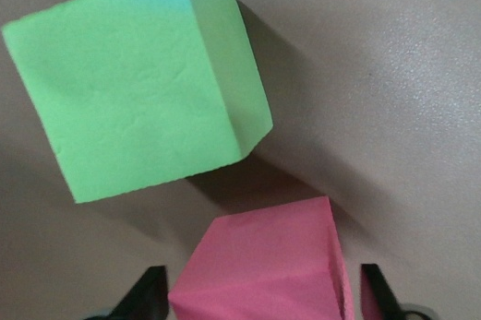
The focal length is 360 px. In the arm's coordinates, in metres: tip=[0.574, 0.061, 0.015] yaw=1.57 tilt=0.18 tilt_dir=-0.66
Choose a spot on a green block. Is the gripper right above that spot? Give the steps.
Green block: pixel (130, 77)
Going straight down, the gripper lands at: (264, 272)
Offset right in the picture ≈ -0.029 m
Offset up in the picture ≈ 0.092 m
Picture right, in the arm's axes = (cos(yaw), sin(yaw)) = (cos(1.57), sin(1.57)) = (0.001, 1.000)
Picture up, in the arm's axes = (-sin(yaw), cos(yaw)) = (-1.000, 0.001)
Move = offset right * picture right + offset up * picture up = -0.029 * (0.001, 1.000) + 0.092 * (-1.000, 0.001) = (-0.092, -0.029) m
Goal = tip + move = (0.574, 0.061) + (-0.092, -0.029) = (0.482, 0.032) m
Distance to move = sqrt((-0.092)^2 + (-0.029)^2) = 0.096 m
Lined up (within 0.02 m)? 0.096 >= 0.02, so no
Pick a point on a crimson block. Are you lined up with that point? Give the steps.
Crimson block: pixel (269, 284)
Going straight down, the gripper lands at: (264, 272)
Offset right in the picture ≈ 0.010 m
Offset up in the picture ≈ 0.026 m (measured parallel to the ground, though from here the point appears below the landing spot)
Picture right, in the arm's axes = (cos(yaw), sin(yaw)) = (cos(1.57), sin(1.57)) = (0.001, 1.000)
Picture up, in the arm's axes = (-sin(yaw), cos(yaw)) = (-1.000, 0.001)
Move = offset right * picture right + offset up * picture up = 0.010 * (0.001, 1.000) + 0.026 * (-1.000, 0.001) = (-0.026, 0.010) m
Goal = tip + move = (0.574, 0.061) + (-0.026, 0.010) = (0.548, 0.071) m
Distance to move = sqrt((-0.026)^2 + 0.010^2) = 0.028 m
Lined up (within 0.02 m)? 0.028 >= 0.02, so no
